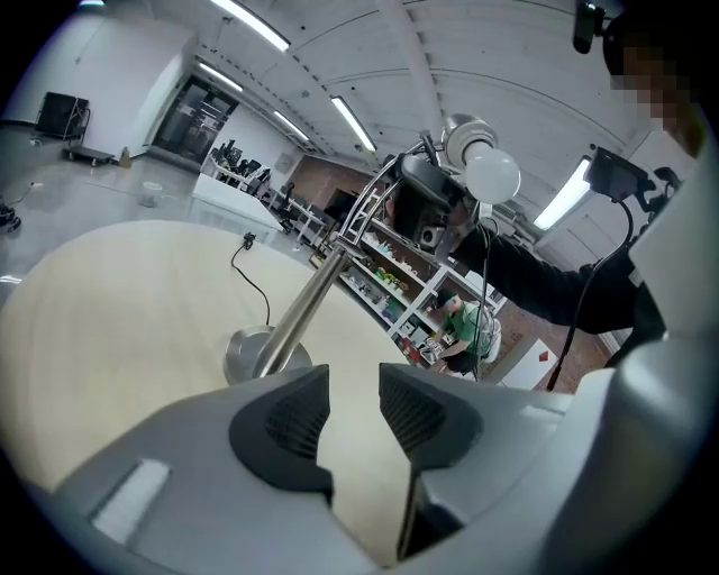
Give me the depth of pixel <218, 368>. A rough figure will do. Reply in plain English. Estimated at 20 cm.
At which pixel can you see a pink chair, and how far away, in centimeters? I'd need a view that shows the pink chair, and this one doesn't.
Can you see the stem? Yes.
